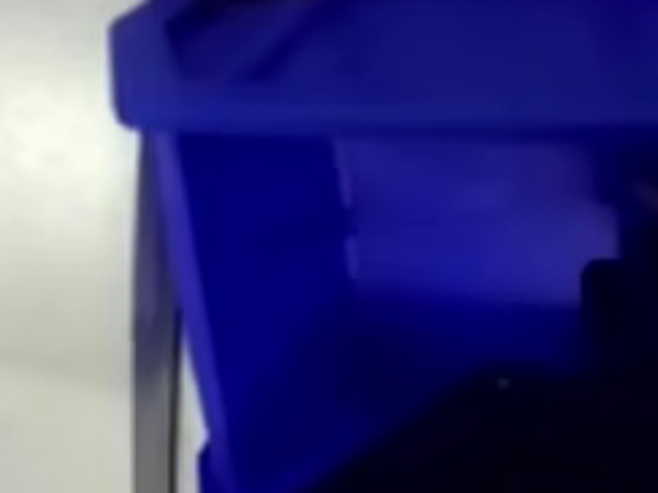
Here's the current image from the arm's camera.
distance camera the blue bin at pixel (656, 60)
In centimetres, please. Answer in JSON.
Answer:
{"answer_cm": 13.2}
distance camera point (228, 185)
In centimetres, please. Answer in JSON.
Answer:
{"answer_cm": 18.1}
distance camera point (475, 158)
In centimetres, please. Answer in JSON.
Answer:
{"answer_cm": 19.2}
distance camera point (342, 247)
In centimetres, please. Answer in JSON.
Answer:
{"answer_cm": 20.6}
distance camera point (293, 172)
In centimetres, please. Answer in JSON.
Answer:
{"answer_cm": 19.1}
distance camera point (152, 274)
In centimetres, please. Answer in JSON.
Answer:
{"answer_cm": 21.3}
